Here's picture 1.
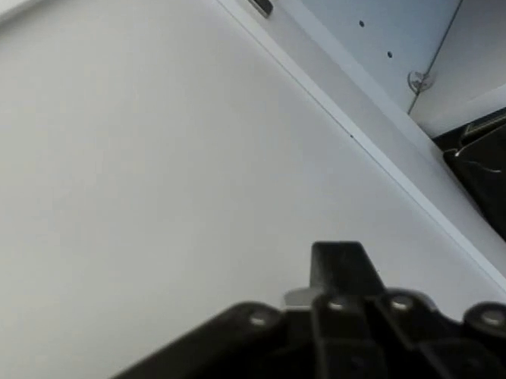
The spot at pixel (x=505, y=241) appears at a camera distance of 39 centimeters.
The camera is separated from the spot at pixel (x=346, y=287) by 14 centimeters.
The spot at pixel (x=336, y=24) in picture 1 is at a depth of 41 centimeters.
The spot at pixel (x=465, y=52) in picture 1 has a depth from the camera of 43 centimeters.
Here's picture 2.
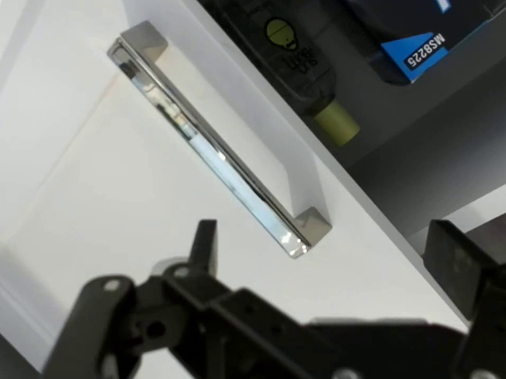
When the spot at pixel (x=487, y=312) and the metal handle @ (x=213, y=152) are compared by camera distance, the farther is the metal handle @ (x=213, y=152).
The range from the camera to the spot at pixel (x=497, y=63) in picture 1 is 38 centimeters.
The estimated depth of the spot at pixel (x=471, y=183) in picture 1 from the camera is 38 centimeters.
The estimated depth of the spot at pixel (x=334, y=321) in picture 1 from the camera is 12 centimeters.
